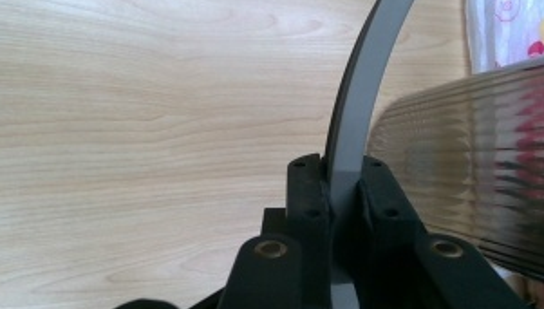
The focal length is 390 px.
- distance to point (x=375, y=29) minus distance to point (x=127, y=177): -23.9 centimetres.
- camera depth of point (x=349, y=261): 9.2 centimetres.
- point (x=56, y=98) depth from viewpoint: 30.9 centimetres.
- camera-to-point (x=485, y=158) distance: 29.2 centimetres.
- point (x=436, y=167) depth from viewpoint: 33.3 centimetres.
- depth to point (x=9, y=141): 29.7 centimetres.
